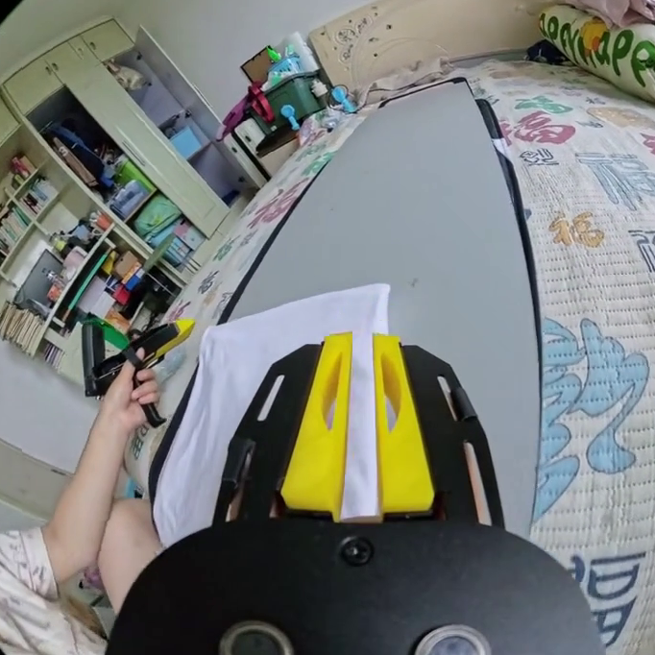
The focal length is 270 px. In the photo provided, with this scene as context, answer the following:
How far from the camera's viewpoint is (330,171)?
88.5 centimetres

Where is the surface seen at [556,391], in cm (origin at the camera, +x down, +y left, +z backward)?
(6.2, -23.0, -20.8)

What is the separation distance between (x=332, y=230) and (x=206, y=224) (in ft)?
10.111

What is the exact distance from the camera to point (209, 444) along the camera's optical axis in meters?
0.422

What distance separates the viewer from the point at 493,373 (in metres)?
0.243

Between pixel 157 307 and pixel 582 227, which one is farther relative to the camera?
pixel 157 307

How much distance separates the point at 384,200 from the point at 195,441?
61.6 cm

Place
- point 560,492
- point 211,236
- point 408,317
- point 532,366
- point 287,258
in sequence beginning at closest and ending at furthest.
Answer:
point 560,492 < point 532,366 < point 408,317 < point 287,258 < point 211,236

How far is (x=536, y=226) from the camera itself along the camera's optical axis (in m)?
0.325

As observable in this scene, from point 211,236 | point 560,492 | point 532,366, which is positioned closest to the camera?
point 560,492

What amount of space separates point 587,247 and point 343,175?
71.7cm

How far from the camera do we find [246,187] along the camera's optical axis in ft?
11.419

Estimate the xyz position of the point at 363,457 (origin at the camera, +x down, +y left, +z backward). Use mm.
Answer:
(137, -36, -265)

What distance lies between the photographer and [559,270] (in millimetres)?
270

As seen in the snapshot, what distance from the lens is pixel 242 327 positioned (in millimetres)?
545

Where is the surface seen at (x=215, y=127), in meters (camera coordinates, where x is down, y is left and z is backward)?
(-2.438, 1.431, -2.724)

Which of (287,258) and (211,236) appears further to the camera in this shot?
(211,236)

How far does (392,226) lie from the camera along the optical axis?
0.480 meters

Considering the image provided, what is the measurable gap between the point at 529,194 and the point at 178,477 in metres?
0.817

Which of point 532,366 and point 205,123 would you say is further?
point 205,123

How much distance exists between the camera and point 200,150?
2936 millimetres

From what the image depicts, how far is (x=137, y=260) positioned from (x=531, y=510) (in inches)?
135.25

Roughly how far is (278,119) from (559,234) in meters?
2.710
